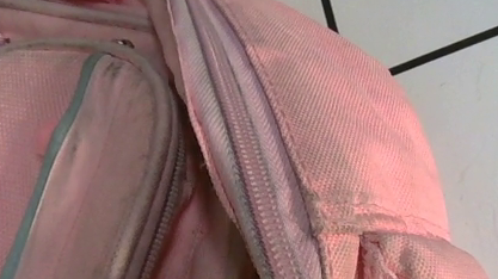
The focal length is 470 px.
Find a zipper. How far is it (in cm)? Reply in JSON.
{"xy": [234, 107], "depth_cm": 11.2}
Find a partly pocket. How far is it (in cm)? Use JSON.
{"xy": [41, 233], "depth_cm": 16.0}
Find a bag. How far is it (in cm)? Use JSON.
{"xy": [180, 187], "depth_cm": 15.2}
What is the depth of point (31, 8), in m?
0.210
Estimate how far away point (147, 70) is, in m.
0.166
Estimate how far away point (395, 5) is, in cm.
19.7
